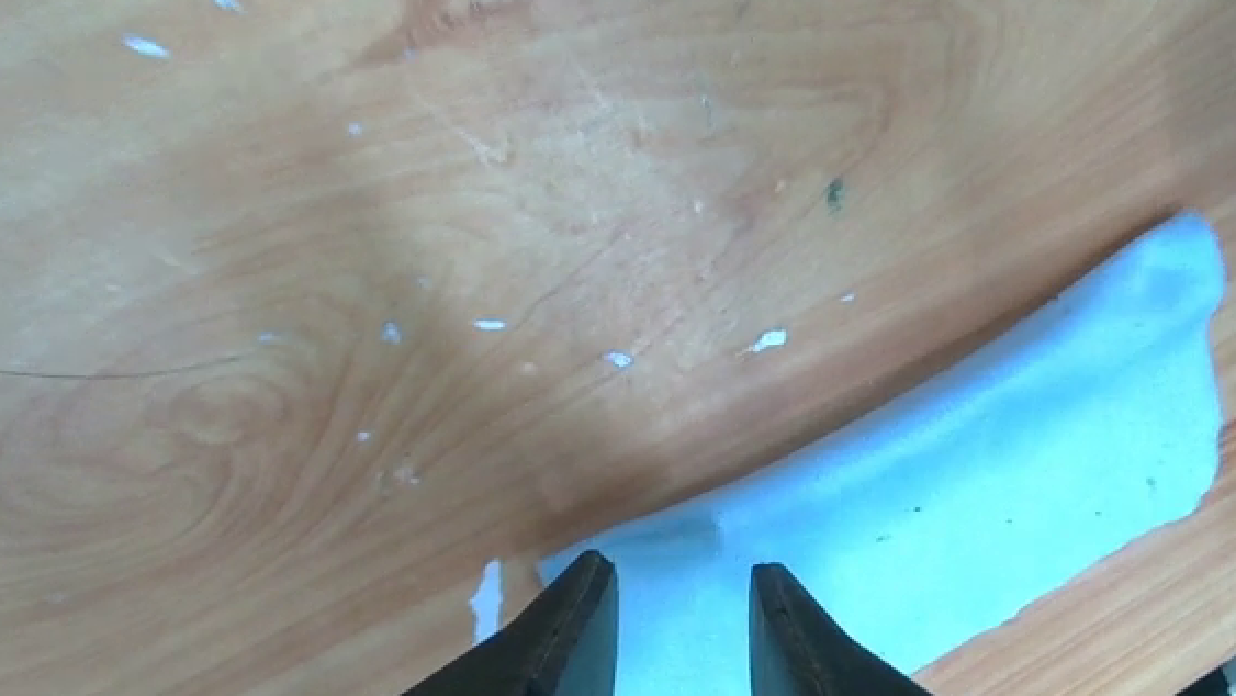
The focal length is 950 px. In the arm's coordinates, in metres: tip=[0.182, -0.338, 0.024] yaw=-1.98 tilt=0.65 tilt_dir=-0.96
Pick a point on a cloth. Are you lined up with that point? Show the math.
Cloth: pixel (964, 495)
Spot straight below the gripper: (646, 541)
Offset right in the picture ~ 0.065 m
Offset up in the picture ~ 0.001 m
Picture right, in the arm's axes = (cos(yaw), sin(yaw)) = (cos(-1.98), sin(-1.98)) = (-0.398, -0.917)
Picture up, in the arm's axes = (-sin(yaw), cos(yaw)) = (0.917, -0.398)
Move = offset right * picture right + offset up * picture up = 0.065 * (-0.398, -0.917) + 0.001 * (0.917, -0.398) = (-0.025, -0.060) m
Goal = tip + move = (0.182, -0.338) + (-0.025, -0.060) = (0.157, -0.398) m
Length of the move = sqrt((-0.025)**2 + (-0.060)**2) = 0.065 m
Lined up (within 0.02 m)? 0.065 >= 0.02, so no
